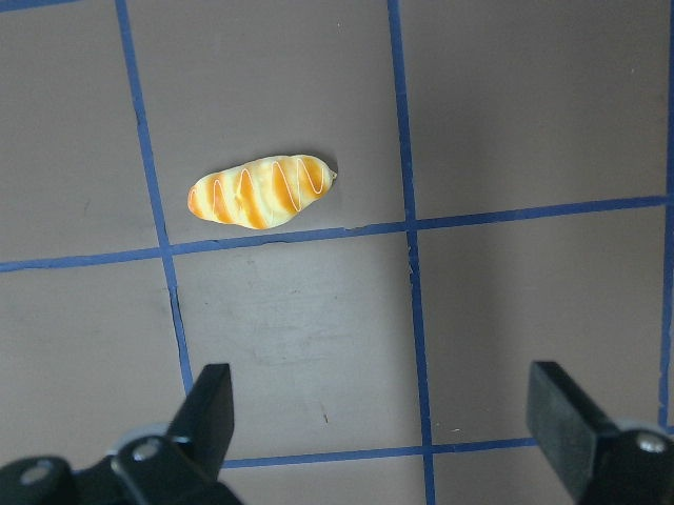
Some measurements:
What's the distance from my viewpoint to the point at (99, 449)? (Unit: millimeters) Answer in JSON. Answer: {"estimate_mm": 529}
The point at (173, 46) is how far from the point at (570, 64)? (Unit: millimeters) Answer in JSON. Answer: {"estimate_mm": 349}
Say the depth of the point at (570, 64). (Unit: millimeters) Answer in JSON. Answer: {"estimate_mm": 427}
What's the distance to the point at (573, 413) from the camera position? (Unit: millimeters) Answer in JSON. Answer: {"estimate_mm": 116}
